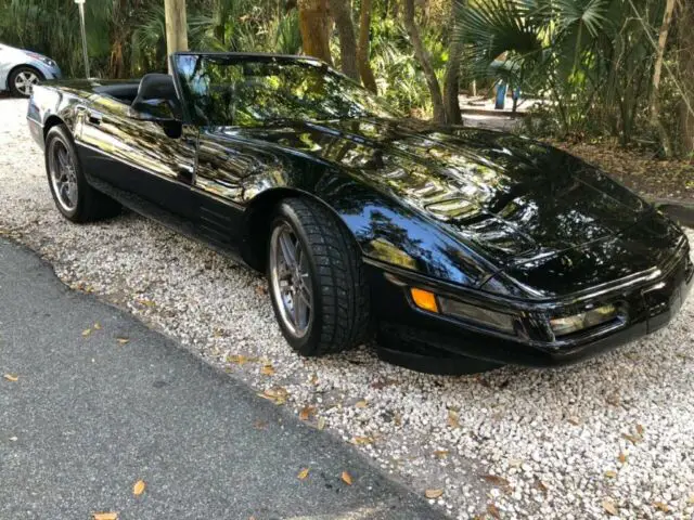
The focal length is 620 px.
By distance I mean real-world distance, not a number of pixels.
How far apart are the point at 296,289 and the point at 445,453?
1.07 m

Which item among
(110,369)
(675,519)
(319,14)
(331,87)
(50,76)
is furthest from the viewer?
(50,76)

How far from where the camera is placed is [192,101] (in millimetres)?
3611

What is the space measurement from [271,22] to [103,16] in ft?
12.8

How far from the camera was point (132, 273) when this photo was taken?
4.07 m

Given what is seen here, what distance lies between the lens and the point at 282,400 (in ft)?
8.86

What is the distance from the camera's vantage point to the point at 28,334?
3.25 m

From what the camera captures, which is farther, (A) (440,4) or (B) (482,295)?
(A) (440,4)

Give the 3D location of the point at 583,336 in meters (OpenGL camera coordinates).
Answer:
(0.87, -0.28, -2.29)

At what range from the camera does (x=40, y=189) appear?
6.05m

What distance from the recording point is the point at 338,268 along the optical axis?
105 inches

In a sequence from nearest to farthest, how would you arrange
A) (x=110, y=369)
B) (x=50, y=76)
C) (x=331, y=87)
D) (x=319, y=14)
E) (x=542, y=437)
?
(x=542, y=437), (x=110, y=369), (x=331, y=87), (x=319, y=14), (x=50, y=76)

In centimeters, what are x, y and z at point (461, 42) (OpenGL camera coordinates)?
(122, 233, -664)

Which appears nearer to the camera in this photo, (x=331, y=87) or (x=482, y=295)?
(x=482, y=295)

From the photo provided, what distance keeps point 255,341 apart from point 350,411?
31.1 inches

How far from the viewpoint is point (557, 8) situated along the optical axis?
19.3 feet

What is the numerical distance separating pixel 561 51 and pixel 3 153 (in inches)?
258

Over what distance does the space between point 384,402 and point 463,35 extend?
197 inches

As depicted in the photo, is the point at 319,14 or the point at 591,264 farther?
the point at 319,14

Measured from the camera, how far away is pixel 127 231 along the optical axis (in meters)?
4.85

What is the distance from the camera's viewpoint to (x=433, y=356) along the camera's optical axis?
2531 mm

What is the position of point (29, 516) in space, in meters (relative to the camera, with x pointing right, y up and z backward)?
(-1.03, -0.83, -2.02)

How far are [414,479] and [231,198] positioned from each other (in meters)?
1.66
